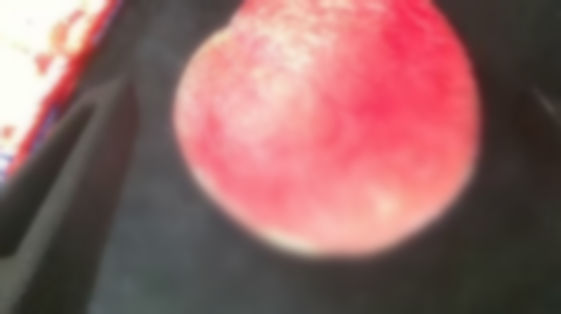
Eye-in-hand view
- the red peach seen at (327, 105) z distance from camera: 9.1 centimeters
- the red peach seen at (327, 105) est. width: 6.1 centimeters
